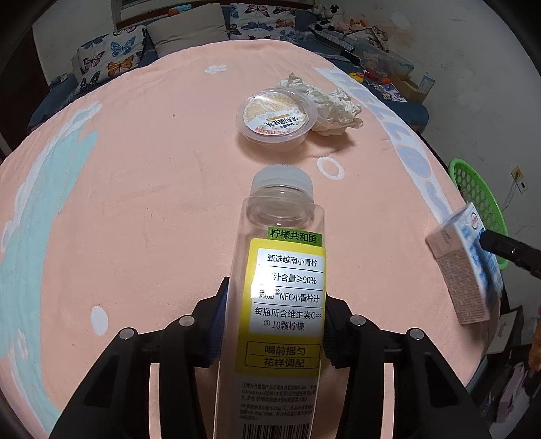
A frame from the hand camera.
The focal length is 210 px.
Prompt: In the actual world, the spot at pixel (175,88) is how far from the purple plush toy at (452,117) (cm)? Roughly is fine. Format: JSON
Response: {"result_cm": null}

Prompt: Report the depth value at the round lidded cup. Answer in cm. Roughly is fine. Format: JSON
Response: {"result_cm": 15}

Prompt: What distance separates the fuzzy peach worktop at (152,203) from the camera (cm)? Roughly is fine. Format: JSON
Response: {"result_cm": 15}

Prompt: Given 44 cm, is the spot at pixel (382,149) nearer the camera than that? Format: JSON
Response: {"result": true}

